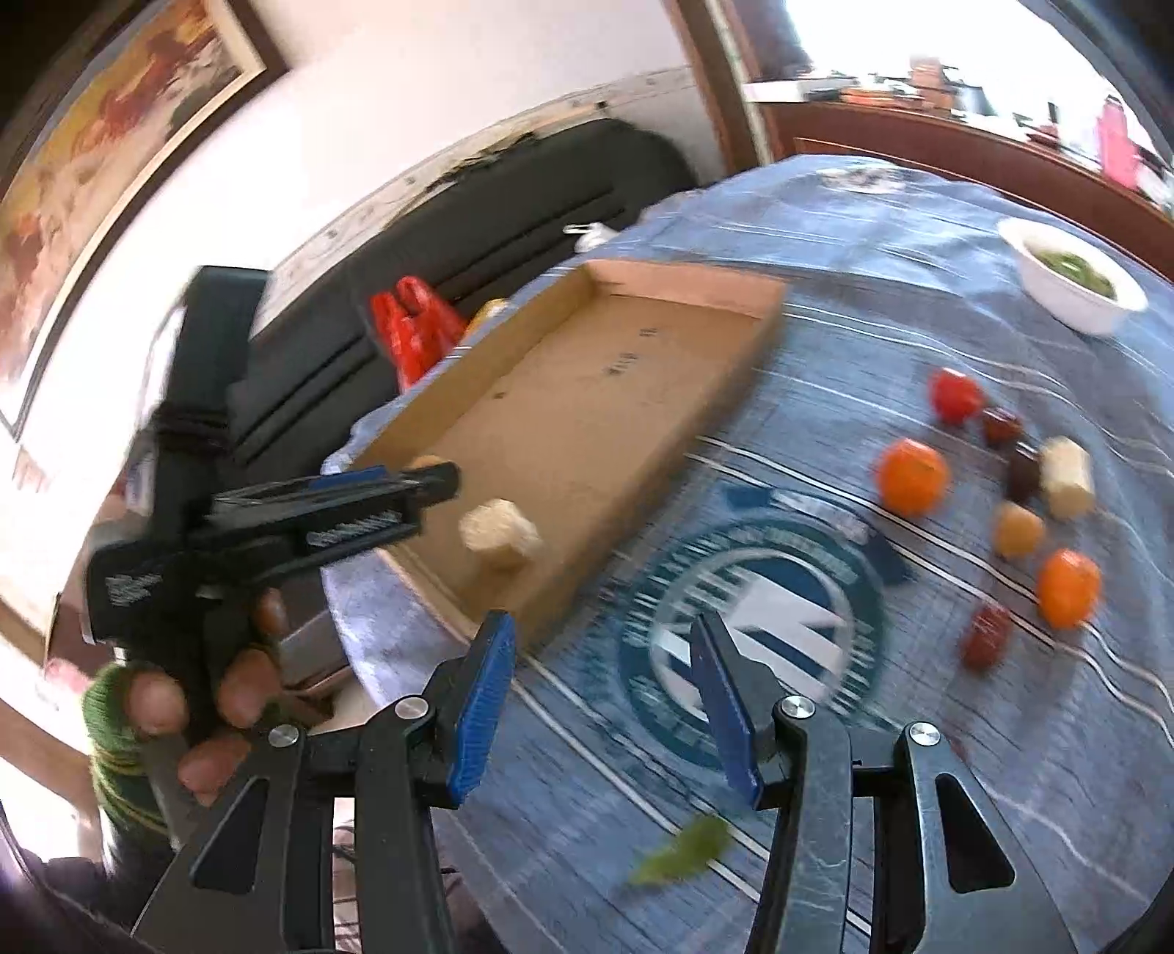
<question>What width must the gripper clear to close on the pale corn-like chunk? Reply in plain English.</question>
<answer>Somewhere near 34 mm.</answer>
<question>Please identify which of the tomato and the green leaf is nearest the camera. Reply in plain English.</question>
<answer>Looks like the green leaf.</answer>
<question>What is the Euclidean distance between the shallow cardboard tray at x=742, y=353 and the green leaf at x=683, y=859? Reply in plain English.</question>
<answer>Close to 250 mm.</answer>
